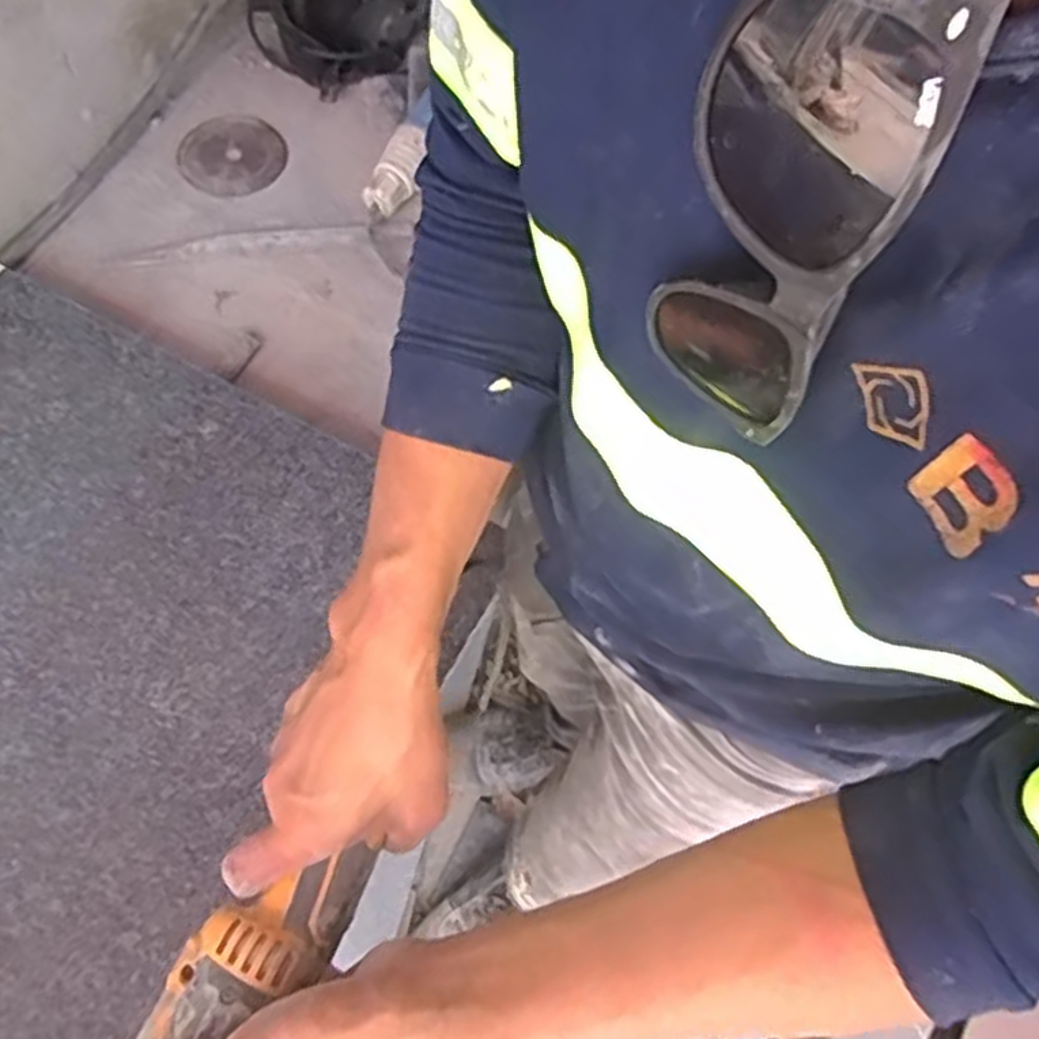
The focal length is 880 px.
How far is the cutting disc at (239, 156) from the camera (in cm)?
82.2
